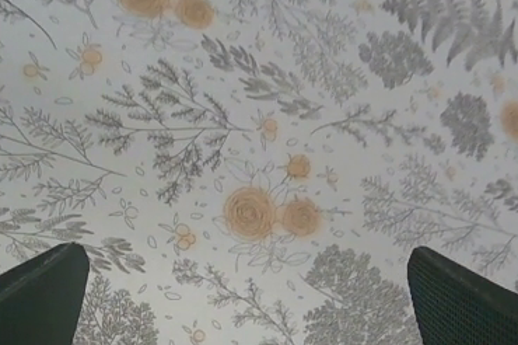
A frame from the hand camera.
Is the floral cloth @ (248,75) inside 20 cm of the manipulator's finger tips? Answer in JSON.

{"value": false}

